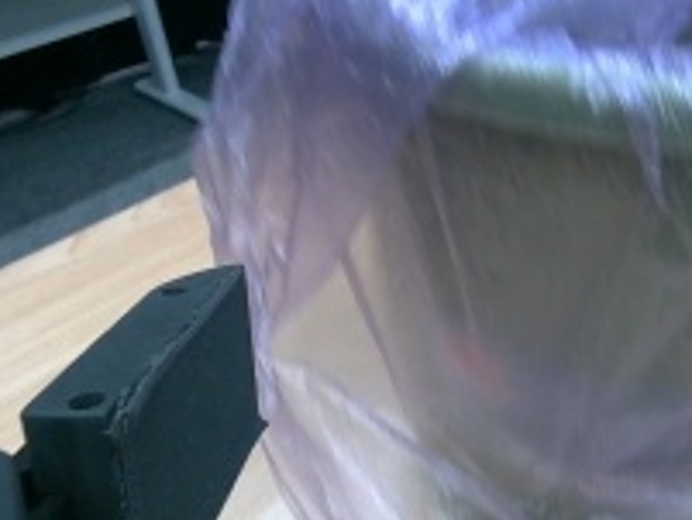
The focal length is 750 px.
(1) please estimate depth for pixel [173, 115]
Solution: Maybe 2.112 meters.
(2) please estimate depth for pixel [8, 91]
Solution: Maybe 2.129 meters.
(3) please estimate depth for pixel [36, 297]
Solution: Maybe 0.426 meters.
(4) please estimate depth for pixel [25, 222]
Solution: Maybe 1.755 meters.
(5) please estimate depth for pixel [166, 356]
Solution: Maybe 0.081 meters.
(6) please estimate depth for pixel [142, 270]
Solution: Maybe 0.434 meters.
